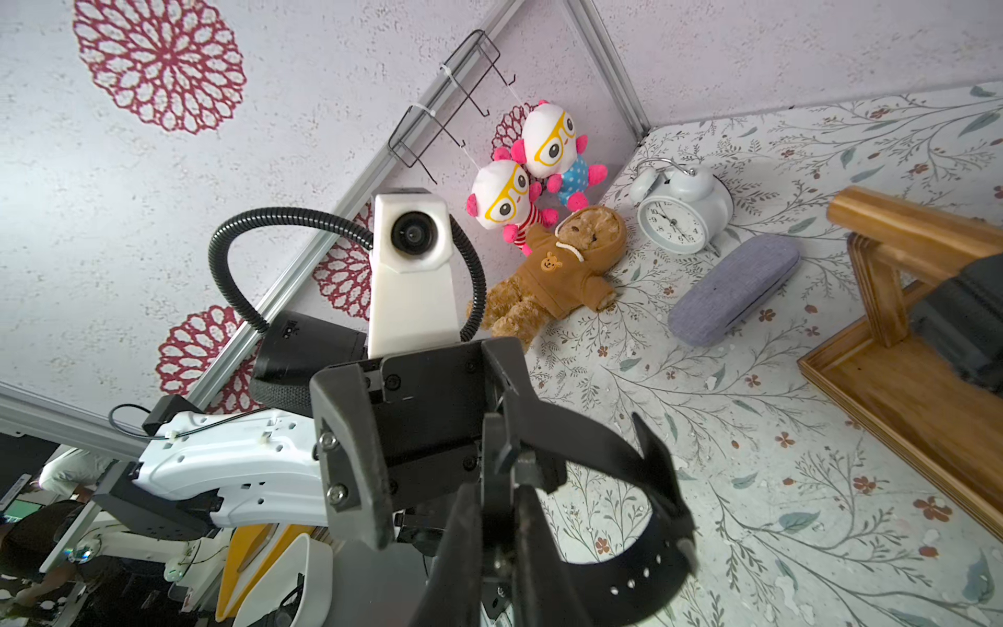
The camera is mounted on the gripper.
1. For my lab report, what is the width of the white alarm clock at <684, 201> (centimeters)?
13.0 cm.
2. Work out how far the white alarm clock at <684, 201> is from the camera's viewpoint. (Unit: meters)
0.442 m.
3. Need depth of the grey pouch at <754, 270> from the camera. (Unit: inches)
15.9 in.
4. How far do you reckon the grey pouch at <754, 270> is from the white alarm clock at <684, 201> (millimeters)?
111 mm.
